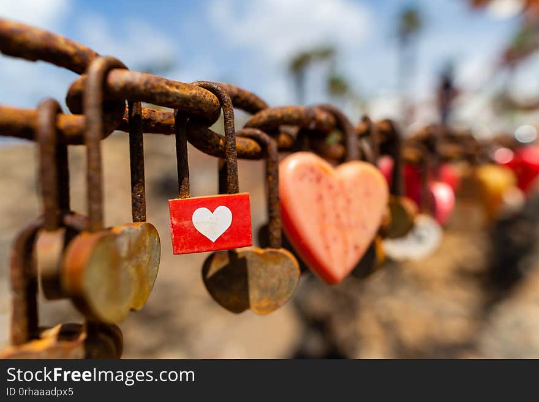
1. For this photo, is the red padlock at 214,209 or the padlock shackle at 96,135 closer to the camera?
The padlock shackle.
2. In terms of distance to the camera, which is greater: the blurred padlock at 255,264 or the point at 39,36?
The blurred padlock at 255,264.
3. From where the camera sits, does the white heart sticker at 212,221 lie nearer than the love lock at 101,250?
No.
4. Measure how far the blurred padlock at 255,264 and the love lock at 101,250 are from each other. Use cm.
7.8 cm.
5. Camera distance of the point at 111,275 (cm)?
15.4 cm.
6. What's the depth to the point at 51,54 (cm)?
15.6 cm.
